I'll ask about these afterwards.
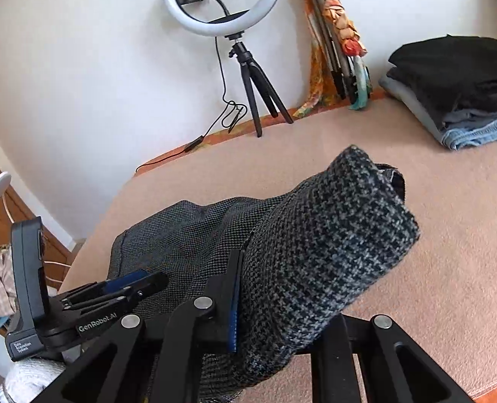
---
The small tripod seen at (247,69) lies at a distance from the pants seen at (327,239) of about 467 mm.
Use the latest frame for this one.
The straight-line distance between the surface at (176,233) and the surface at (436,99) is 433 mm.
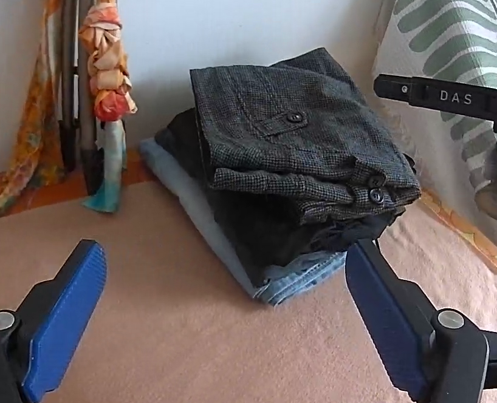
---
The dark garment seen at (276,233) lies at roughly 349 mm from the camera.
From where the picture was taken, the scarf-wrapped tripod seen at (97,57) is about 324 mm away.
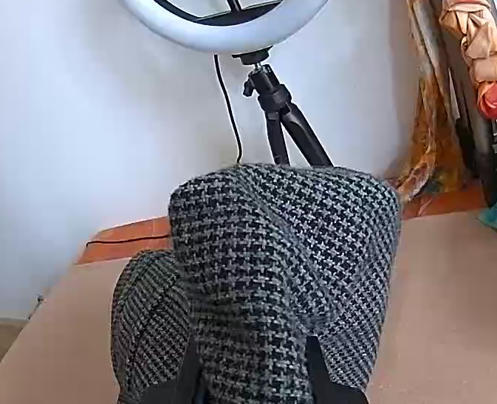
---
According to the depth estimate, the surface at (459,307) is 369 mm from the camera.
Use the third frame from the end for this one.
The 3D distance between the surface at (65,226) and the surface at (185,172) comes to 1424 mm.
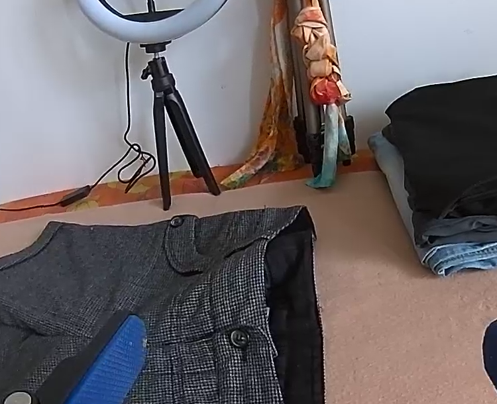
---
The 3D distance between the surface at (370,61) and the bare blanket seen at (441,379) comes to 456 mm.
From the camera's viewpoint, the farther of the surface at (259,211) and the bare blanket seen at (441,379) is the surface at (259,211).
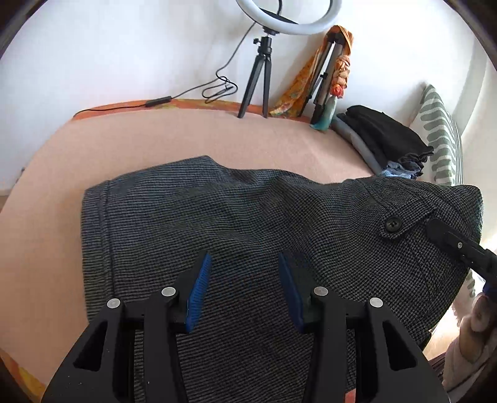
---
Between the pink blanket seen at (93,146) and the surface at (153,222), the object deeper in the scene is the pink blanket seen at (93,146).
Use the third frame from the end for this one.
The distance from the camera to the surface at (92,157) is 706 mm.
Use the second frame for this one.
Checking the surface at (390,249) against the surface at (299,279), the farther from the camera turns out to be the surface at (390,249).
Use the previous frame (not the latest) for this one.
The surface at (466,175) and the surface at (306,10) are 276 mm apart.
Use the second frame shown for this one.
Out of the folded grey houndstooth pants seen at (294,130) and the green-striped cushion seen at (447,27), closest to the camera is the folded grey houndstooth pants.
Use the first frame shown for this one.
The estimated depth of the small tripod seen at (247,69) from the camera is 433 mm.
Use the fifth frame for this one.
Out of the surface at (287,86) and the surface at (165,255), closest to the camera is the surface at (165,255).
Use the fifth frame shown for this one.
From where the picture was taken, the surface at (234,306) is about 129 mm away.
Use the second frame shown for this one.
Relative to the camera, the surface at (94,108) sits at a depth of 373 mm.
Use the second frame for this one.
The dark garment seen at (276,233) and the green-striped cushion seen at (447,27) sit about 497 mm from each other.
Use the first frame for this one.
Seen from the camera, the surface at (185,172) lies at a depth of 521 mm.
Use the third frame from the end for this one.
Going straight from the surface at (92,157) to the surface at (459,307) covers 581 mm.
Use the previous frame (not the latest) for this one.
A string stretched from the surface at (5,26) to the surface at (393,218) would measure 678 mm.
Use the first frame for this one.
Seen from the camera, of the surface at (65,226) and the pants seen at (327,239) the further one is the surface at (65,226).
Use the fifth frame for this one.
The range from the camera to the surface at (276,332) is 113 mm.
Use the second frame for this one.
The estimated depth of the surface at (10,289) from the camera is 311 mm.
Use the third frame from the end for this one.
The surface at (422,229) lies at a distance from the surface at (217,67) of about 300 mm.
